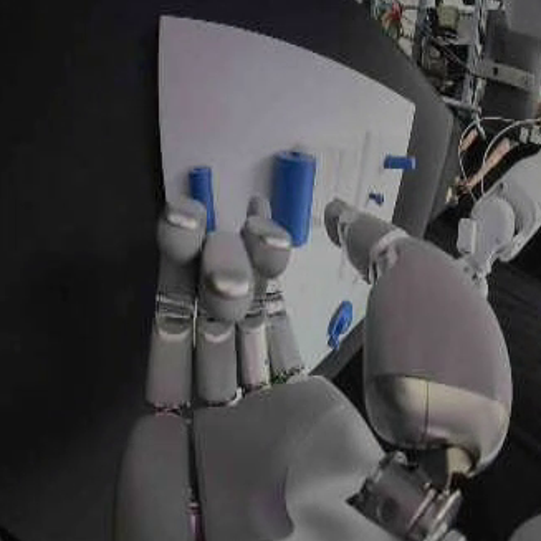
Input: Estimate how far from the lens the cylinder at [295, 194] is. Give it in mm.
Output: Close to 166 mm.
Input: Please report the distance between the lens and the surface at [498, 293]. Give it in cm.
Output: Around 133.2 cm.
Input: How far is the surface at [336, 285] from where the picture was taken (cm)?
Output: I'd say 32.6 cm.
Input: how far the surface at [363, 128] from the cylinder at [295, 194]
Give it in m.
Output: Somewhere around 0.128 m.
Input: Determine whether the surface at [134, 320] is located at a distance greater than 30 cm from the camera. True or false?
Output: false
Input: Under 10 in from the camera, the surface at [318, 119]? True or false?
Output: true
